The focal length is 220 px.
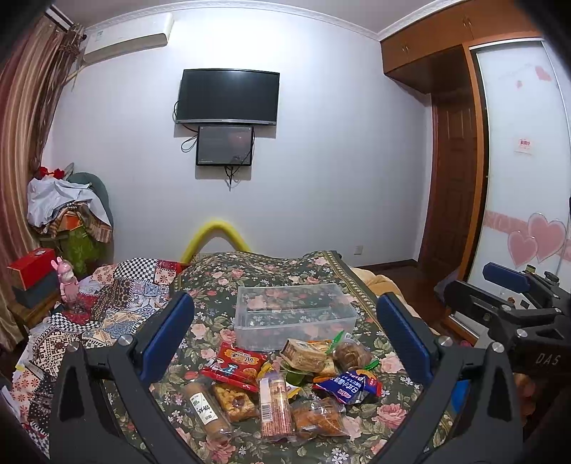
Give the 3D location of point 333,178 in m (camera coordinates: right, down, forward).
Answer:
(0.387, -0.425, 1.751)

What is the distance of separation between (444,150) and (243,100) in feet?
6.487

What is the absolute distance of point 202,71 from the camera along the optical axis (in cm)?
118.1

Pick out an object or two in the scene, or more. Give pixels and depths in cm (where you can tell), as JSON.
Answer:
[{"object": "blue packet", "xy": [347, 384], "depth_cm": 26.4}, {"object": "pink toy", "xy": [67, 281]}, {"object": "empty clear plastic box", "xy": [296, 314]}, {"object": "TV", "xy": [228, 96], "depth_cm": 129.7}, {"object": "wardrobe", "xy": [518, 161]}, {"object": "red packet", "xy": [234, 363], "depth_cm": 31.9}]

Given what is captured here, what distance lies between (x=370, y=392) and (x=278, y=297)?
13.50 inches

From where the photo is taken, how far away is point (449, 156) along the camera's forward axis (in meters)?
1.669

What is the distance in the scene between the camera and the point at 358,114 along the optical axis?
1.659 metres

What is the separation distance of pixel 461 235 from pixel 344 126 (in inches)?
58.93

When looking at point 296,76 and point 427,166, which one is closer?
point 296,76

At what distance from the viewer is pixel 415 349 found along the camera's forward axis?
70 mm

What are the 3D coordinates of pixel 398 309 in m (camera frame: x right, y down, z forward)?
(0.056, 0.040, 0.094)

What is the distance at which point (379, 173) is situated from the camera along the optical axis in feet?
6.110

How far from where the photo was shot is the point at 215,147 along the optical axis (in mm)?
1373

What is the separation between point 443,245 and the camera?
1826 mm

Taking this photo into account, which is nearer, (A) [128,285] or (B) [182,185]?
(A) [128,285]

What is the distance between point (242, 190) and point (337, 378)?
4.773ft

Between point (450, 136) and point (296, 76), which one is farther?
point (450, 136)

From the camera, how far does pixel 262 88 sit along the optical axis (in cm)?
134.4
